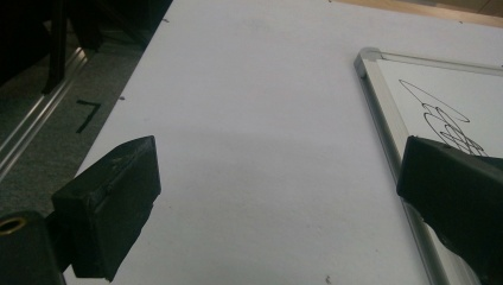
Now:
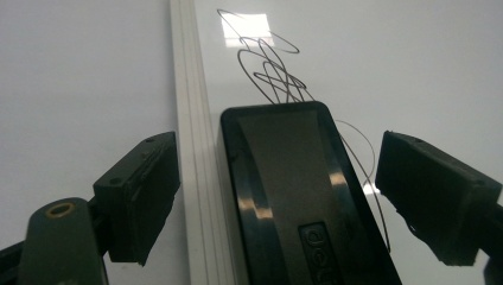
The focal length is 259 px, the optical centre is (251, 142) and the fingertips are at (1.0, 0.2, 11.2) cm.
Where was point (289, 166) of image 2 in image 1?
out of view
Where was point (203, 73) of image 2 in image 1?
[405, 126]
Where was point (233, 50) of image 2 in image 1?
[419, 112]
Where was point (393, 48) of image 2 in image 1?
out of view
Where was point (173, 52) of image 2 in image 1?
[382, 107]
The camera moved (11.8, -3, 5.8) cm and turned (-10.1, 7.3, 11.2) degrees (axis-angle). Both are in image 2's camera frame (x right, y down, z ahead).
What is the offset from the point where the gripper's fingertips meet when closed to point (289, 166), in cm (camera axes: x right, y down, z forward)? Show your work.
Match in image 1: out of view, so can't triangulate
Depth ~ 9.5 cm
Right of the camera = (x - centre x) * depth / focal length = (289 - 251) * 9.5 / 259 = 1.4 cm
Down from the camera = (y - centre y) * depth / focal length = (166 - 142) * 9.5 / 259 = 0.9 cm
Offset = (right, down, depth) - fingertips = (1.4, 0.9, 9.5) - (1.0, 0.2, 11.2) = (0.4, 0.7, -1.7) cm
Would the fingertips close on that exact spot? yes
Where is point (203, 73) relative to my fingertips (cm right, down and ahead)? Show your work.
Match in image 1: (405, 126)
Lens distortion: small
With the camera's turn undone = (405, 126) rotated by (10.1, -7.3, -11.2) degrees = (358, 56)
Disparity in x = 358 - 203 = 155 px
Pixels from centre = 358 - 251 = 107 px
Depth = (focal length * move right - pixels from centre * move ahead) / disparity = (259 * 11.8 - 107 * 5.8) / 155 = (3056.2 - 620.6) / 155 = 2435.6 / 155 = 15.7 cm
Right of the camera = (x - centre x) * depth / focal length = (203 - 251) * 15.7 / 259 = -2.9 cm
Down from the camera = (y - centre y) * depth / focal length = (73 - 142) * 15.7 / 259 = -4.2 cm
Offset = (right, down, depth) - fingertips = (-2.9, -4.2, 15.7) - (1.0, 0.2, 11.2) = (-3.9, -4.4, 4.5) cm
Would the fingertips close on that exact spot? no
